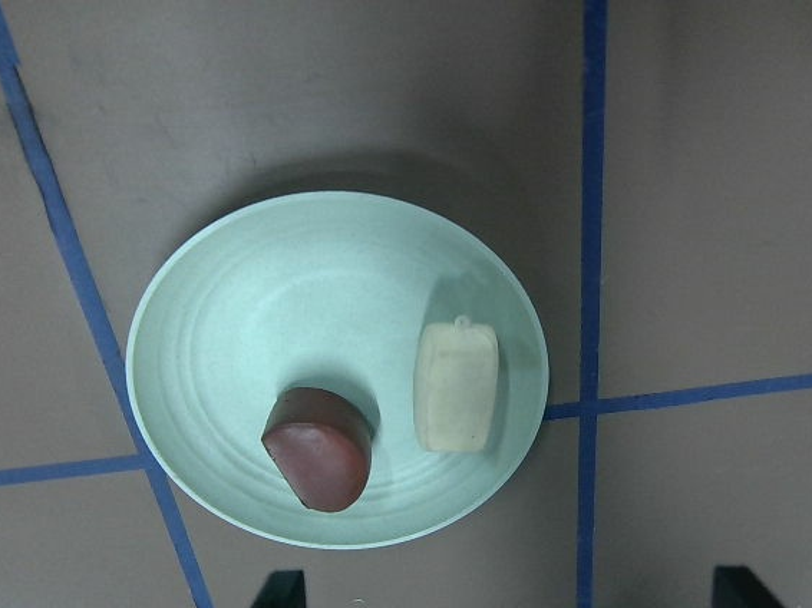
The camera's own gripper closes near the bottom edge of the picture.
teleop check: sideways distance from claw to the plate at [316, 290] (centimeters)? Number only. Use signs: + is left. +7.8
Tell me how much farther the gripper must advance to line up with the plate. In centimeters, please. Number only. 16.4
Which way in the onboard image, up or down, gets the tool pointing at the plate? up
